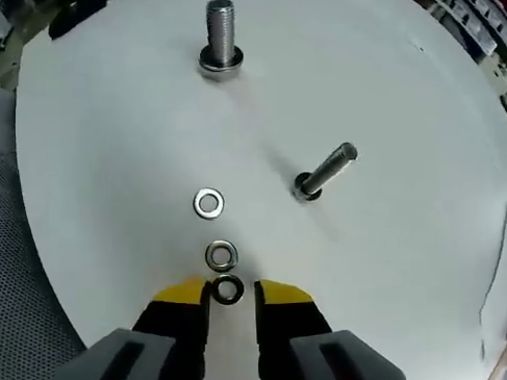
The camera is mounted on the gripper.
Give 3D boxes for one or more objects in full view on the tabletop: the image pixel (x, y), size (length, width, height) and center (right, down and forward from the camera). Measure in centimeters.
- metal bolt: [307, 186], [1.7, 1.3, 5.9], [3.6, -0.8, 11.6] cm

